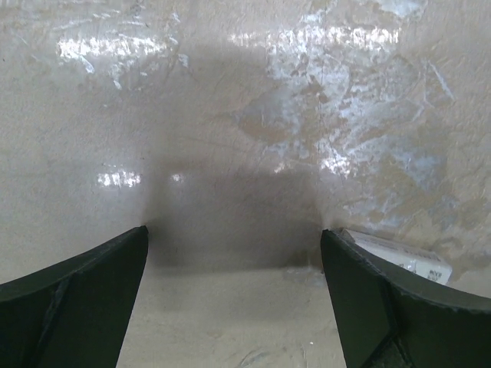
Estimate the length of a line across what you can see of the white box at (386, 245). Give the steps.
Real span ~ 5.4 cm
Opposite edges: (348, 229), (451, 274)
Span in the image = sqrt((451 - 348)**2 + (274 - 229)**2) = 112 px
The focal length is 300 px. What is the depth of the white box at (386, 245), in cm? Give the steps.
Distance = focal length * real span / span in the image = 300 * 5.4 / 112 = 14.5 cm
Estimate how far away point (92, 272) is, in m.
0.094
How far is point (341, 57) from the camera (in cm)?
12.7
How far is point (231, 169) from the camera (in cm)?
14.2
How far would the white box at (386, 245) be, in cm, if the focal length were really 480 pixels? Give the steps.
Distance = focal length * real span / span in the image = 480 * 5.4 / 112 = 23.1 cm
